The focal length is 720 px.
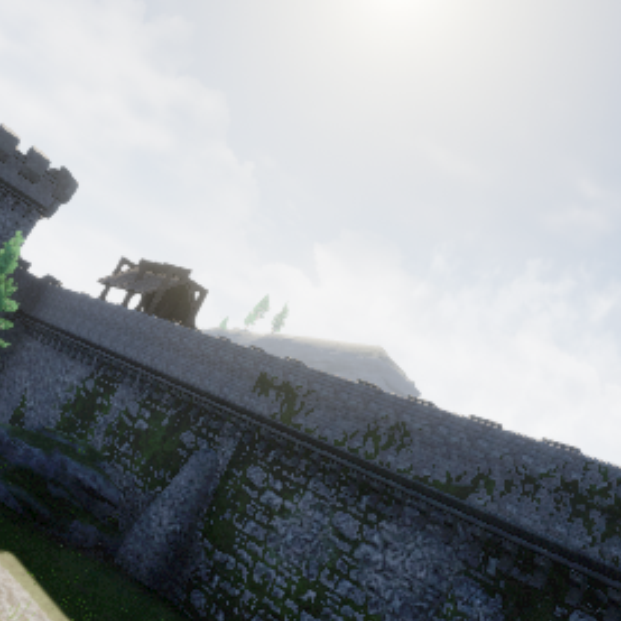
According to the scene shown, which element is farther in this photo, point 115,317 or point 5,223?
point 5,223

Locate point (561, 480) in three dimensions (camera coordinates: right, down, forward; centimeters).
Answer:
(695, 459, 2248)

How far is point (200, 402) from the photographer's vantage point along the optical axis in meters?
34.2

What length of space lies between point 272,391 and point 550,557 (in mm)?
12727

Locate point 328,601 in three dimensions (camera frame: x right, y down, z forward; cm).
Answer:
(37, 938, 2596)

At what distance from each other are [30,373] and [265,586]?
25.3 m

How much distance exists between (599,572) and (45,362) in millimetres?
34655

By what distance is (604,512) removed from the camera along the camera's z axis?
70.4 ft

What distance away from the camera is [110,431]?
124 feet

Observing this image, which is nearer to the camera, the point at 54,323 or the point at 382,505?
the point at 382,505

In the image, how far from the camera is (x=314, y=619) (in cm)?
2597

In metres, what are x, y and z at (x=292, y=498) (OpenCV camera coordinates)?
(-0.89, 6.84, 28.70)

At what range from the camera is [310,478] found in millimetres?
28597

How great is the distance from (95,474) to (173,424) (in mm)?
4716

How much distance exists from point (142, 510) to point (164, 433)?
3.46 meters

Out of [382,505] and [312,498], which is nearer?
[382,505]

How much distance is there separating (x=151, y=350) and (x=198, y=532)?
10493 millimetres

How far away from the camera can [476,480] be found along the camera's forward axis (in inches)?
945

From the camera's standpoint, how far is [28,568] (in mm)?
23098

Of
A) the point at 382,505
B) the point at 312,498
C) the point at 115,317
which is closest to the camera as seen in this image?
the point at 382,505

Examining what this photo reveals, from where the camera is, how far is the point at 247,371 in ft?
107

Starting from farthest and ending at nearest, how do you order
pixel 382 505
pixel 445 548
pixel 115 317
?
pixel 115 317, pixel 382 505, pixel 445 548

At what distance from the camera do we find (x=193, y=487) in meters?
31.2
